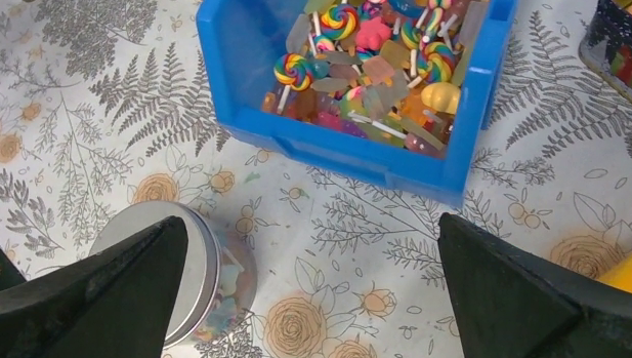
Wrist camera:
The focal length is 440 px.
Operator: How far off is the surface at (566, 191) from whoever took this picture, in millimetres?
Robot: 260 millimetres
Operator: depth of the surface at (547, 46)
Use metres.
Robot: 0.290 metres
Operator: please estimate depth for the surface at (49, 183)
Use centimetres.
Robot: 37.2 centimetres
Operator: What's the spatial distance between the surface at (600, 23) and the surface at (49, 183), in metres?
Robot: 0.416 metres
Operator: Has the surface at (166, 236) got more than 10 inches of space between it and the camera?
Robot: no
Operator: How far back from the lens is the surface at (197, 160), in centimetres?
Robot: 33.7 centimetres
